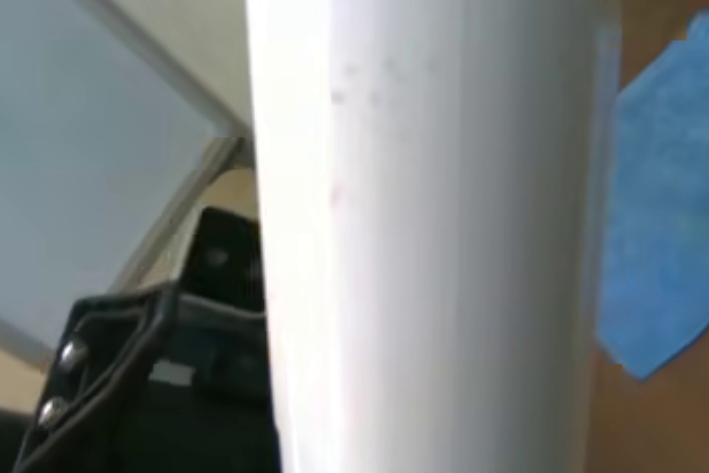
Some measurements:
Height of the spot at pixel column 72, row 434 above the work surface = 30.6 cm
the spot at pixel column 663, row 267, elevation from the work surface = 0.0 cm
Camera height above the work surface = 36.2 cm
